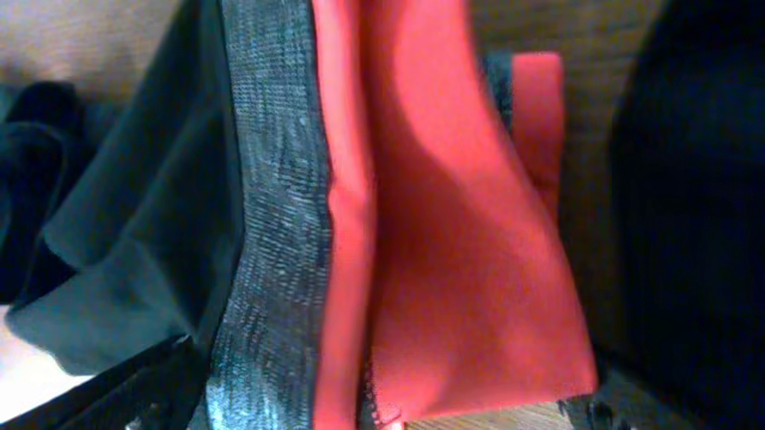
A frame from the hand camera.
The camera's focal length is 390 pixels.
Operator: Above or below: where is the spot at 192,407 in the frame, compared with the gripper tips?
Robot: below
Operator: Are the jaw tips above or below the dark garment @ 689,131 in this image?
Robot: below
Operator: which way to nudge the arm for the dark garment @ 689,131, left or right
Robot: right
